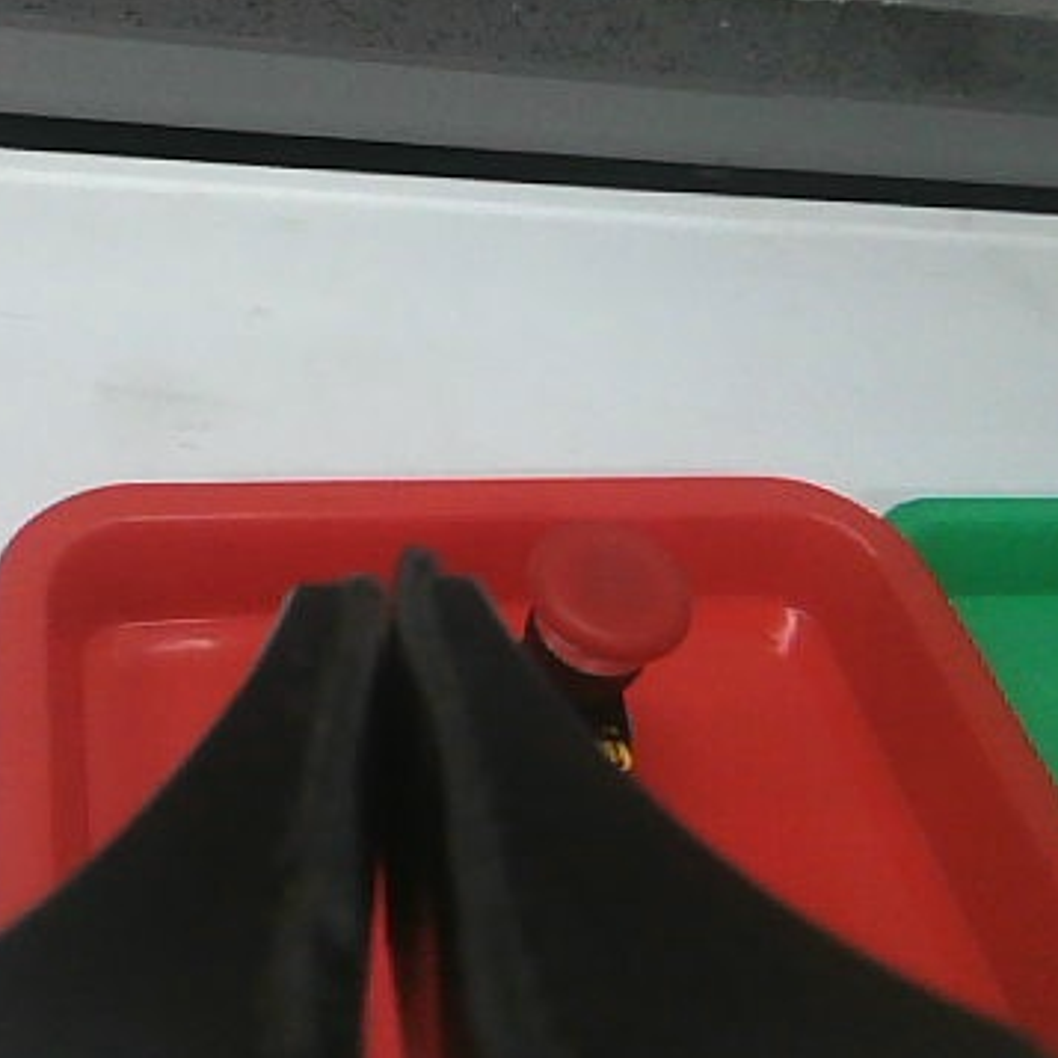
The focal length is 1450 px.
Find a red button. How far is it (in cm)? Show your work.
Location: (606, 585)
Opposite edges: (534, 600), (689, 600)
Apparent size = 689 - 534 = 155 px
Real size: about 3.6 cm
Depth = focal length * real size / apparent size = 1450 * 3.6 / 155 = 33.7 cm
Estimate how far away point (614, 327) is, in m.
0.53
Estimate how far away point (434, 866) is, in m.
0.09
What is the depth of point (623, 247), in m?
0.57
